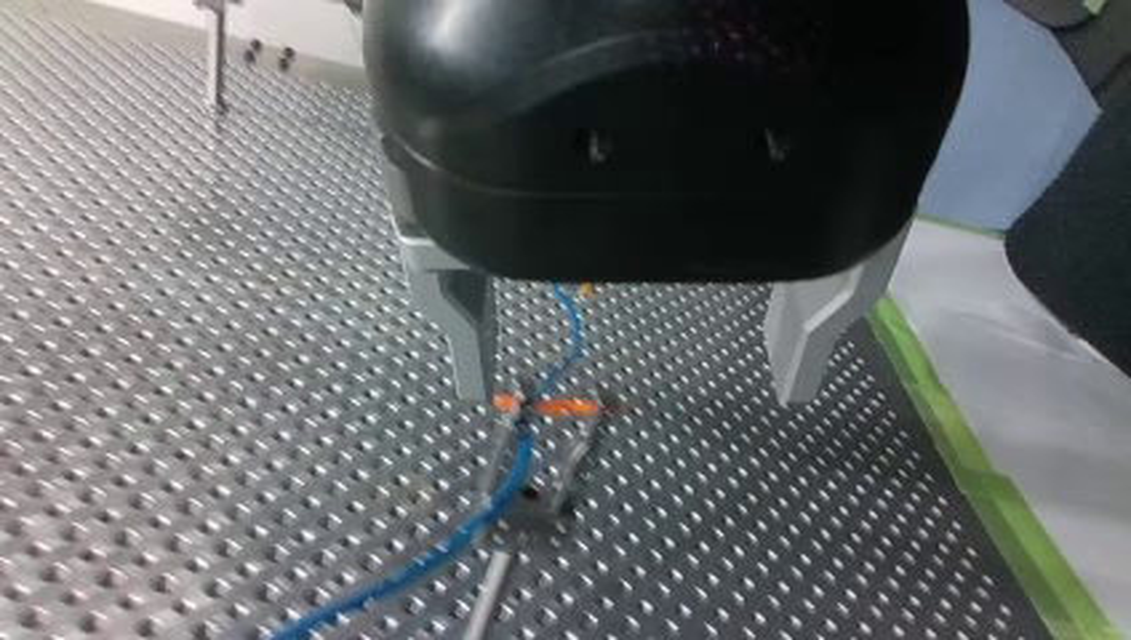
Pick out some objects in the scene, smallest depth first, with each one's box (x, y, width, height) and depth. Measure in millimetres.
1. metal post: [464, 533, 61, 107]; 275 mm
2. green tape: [870, 299, 253, 341]; 474 mm
3. metal post: [197, 0, 30, 112]; 638 mm

